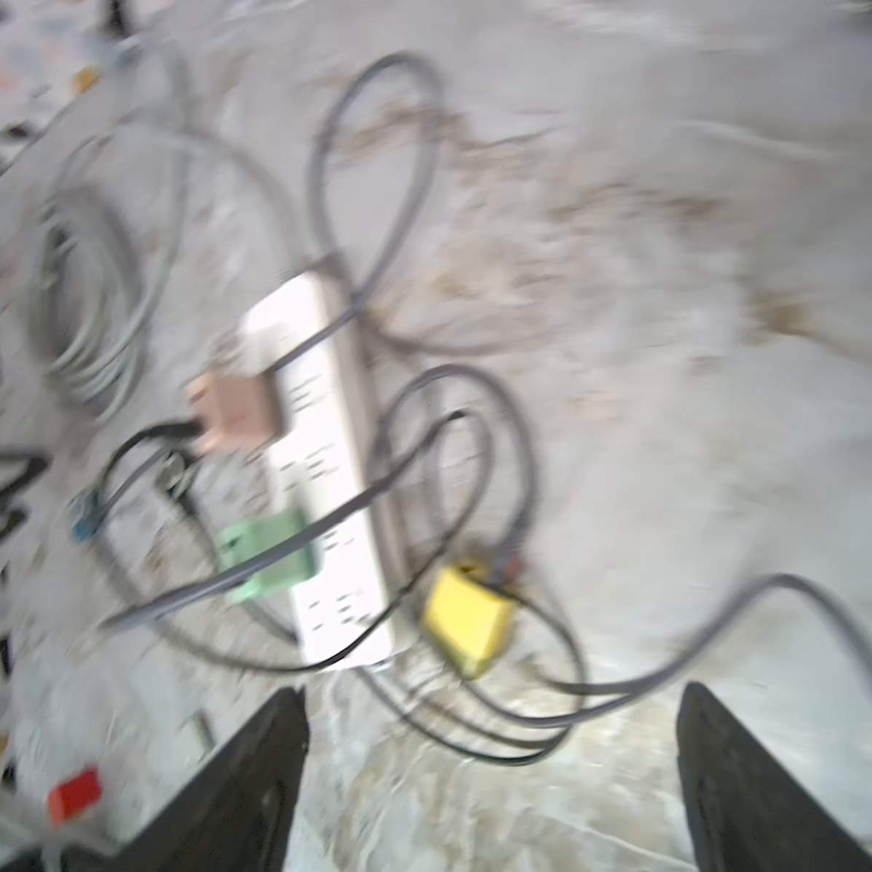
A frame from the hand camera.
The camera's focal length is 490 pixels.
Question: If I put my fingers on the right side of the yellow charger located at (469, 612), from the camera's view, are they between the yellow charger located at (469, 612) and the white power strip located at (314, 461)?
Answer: no

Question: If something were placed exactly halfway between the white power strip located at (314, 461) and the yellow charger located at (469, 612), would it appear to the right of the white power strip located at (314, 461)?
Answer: yes

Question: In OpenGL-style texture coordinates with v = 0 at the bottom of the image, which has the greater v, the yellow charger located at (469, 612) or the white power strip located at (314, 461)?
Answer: the white power strip

